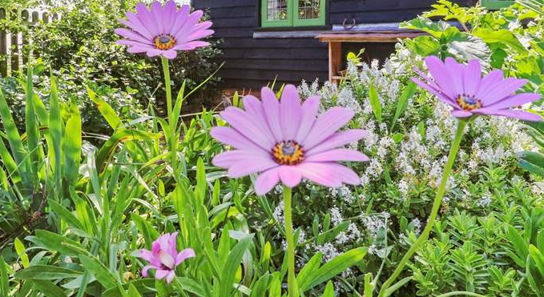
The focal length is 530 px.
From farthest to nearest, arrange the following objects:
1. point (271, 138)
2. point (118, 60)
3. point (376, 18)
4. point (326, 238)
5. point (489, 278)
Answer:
point (376, 18) → point (118, 60) → point (326, 238) → point (489, 278) → point (271, 138)

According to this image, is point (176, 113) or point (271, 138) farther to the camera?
point (176, 113)

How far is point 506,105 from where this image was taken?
50cm

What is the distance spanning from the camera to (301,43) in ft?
28.2

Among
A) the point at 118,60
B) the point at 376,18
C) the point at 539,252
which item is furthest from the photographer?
the point at 376,18

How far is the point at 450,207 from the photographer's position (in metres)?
0.98

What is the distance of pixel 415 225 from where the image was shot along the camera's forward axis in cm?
95

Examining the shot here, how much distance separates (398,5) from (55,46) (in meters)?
4.84

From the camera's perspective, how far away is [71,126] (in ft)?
3.67

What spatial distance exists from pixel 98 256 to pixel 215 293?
0.72ft

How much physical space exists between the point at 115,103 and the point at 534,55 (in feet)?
6.14

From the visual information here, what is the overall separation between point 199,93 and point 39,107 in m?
7.46

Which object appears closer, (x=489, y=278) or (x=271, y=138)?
(x=271, y=138)

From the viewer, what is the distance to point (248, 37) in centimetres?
920

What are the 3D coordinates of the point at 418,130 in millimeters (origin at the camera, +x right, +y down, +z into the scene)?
(310, -41, 1153)

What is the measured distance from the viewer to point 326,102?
1343 millimetres

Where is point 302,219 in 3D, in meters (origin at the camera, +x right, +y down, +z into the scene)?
(0.06, 0.14, 1.06)

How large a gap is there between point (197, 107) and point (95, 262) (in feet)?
25.1

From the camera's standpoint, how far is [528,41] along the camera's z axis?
3.94 feet

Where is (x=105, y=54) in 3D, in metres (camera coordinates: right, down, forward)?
(-2.12, -1.20, 6.66)

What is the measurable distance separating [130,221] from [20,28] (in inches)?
274

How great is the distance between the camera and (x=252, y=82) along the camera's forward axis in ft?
30.5

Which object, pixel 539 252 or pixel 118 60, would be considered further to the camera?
pixel 118 60
